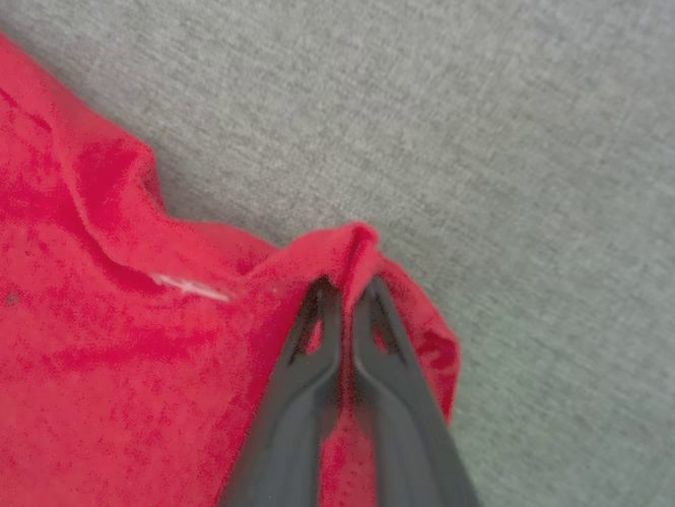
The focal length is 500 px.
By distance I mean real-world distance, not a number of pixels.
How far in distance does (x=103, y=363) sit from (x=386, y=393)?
7.7 centimetres

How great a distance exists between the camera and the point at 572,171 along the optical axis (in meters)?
0.116

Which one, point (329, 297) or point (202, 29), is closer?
point (329, 297)

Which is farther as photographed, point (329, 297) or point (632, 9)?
point (632, 9)

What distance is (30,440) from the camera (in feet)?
0.388

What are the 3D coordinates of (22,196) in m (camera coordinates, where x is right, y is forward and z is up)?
(-0.075, 0.117, 0.014)

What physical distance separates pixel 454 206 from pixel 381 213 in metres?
0.017

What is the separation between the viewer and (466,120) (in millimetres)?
116

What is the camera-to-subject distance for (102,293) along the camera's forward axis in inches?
4.57

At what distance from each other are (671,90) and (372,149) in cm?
7.2

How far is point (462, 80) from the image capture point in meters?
0.116

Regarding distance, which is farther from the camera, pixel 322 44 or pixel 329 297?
pixel 322 44

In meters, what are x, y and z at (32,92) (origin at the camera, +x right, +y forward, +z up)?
(-0.069, 0.112, 0.037)

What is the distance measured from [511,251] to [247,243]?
0.061m

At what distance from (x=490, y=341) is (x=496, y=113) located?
0.053 meters

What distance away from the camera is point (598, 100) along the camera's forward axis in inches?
4.56

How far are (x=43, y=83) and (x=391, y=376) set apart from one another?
101 mm

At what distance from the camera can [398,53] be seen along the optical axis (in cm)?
11.6

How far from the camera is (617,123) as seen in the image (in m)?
0.116

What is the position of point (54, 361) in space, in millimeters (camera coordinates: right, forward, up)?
(-68, 118, -26)

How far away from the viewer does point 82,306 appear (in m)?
0.117
